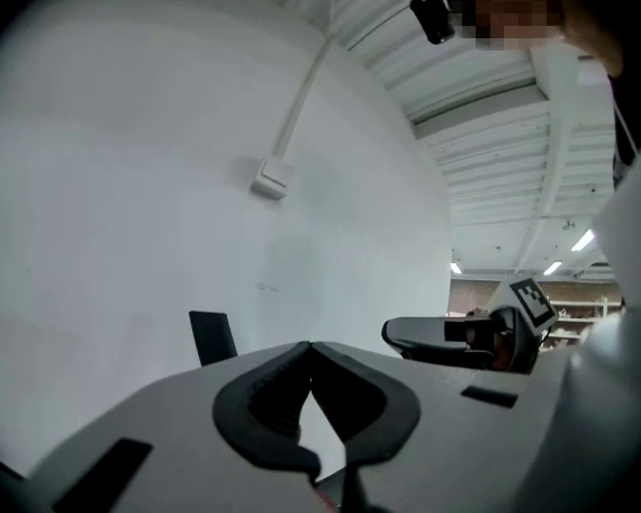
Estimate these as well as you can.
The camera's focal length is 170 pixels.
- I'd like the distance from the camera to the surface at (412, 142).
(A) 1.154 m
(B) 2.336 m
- A
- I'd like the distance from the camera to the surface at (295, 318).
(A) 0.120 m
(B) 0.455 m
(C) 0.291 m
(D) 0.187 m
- B
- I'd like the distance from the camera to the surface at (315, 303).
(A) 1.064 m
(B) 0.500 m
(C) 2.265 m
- B
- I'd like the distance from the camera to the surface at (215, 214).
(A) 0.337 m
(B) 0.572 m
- A
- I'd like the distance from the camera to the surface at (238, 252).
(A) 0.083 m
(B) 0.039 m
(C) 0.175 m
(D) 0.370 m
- D
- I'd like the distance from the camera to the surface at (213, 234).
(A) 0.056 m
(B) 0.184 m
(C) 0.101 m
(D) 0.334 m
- D
